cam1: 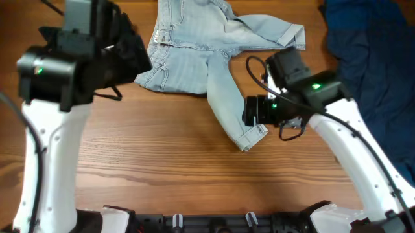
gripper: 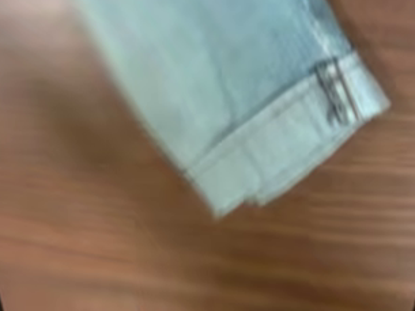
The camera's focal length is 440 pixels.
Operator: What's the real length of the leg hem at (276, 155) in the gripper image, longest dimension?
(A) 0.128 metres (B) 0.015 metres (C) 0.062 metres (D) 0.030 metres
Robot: (A) 0.128 metres
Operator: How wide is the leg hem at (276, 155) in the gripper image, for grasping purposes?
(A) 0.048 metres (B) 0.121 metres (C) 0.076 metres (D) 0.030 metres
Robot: (A) 0.048 metres
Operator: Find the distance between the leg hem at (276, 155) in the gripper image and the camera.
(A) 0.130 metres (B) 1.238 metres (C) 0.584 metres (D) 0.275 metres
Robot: (D) 0.275 metres
